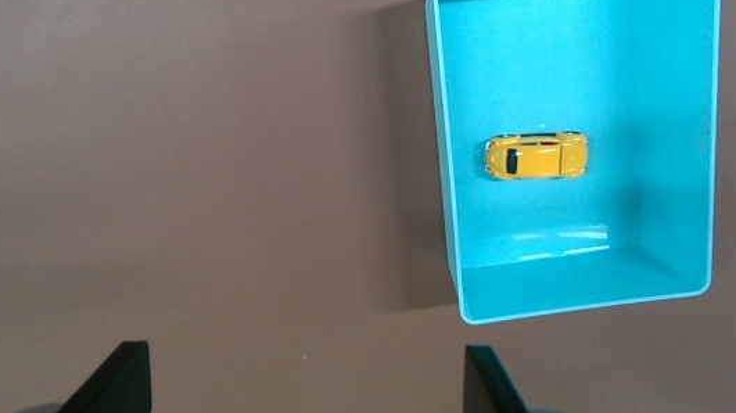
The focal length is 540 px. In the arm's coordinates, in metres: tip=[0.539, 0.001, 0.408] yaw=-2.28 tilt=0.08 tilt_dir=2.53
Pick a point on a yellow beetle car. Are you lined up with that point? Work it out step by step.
Yellow beetle car: pixel (513, 155)
Going straight down, the gripper lands at: (331, 143)
Error right in the picture ≈ 0.183 m
Error up in the picture ≈ -0.010 m
Picture right, in the arm's axes = (cos(yaw), sin(yaw)) = (cos(-2.28), sin(-2.28)) = (-0.651, -0.759)
Picture up, in the arm's axes = (-sin(yaw), cos(yaw)) = (0.759, -0.651)
Move = error right × picture right + error up × picture up = 0.183 × (-0.651, -0.759) + (-0.010) × (0.759, -0.651) = (-0.127, -0.132) m
New position = tip + move = (0.539, 0.001) + (-0.127, -0.132) = (0.412, -0.131) m
Distance to move = √((-0.127)² + (-0.132)²) = 0.183 m
Lined up (within 0.02 m)? 0.183 ≥ 0.02, so no
